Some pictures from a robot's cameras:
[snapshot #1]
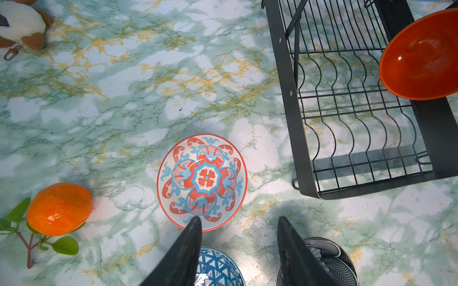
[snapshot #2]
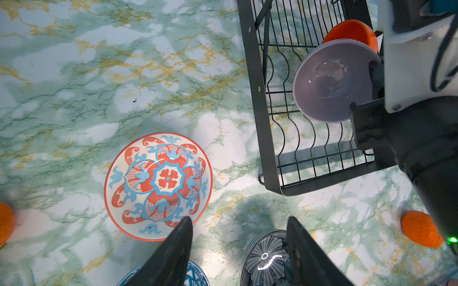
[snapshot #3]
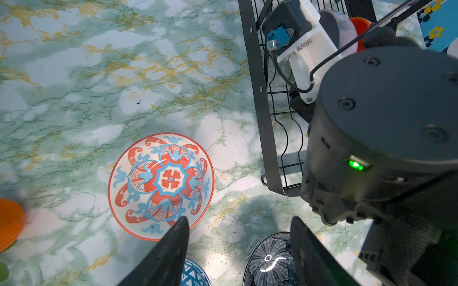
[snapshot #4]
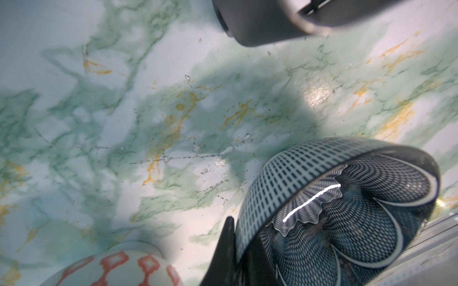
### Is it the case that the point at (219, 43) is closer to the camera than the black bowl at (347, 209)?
Yep

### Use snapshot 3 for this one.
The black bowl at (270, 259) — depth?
26.5 cm

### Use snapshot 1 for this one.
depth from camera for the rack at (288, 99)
27.4 cm

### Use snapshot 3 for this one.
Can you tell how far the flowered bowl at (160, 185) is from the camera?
24.5 cm

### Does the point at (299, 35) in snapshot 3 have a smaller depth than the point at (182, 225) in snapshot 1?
Yep

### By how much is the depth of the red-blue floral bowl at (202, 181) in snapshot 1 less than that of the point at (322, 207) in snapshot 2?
6.2 cm

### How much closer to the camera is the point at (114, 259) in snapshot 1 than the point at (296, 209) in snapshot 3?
6.7 cm

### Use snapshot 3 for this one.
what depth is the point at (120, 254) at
22.6 cm

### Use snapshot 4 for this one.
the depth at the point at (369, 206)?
11.0 cm

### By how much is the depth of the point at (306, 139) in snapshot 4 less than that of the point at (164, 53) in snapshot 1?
18.8 cm

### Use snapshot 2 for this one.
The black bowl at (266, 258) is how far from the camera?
26.9 cm

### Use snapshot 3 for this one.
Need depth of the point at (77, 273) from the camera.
21.1 cm

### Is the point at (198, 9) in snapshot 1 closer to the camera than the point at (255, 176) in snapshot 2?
Nope

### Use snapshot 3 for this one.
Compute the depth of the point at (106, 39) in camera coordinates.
25.7 cm

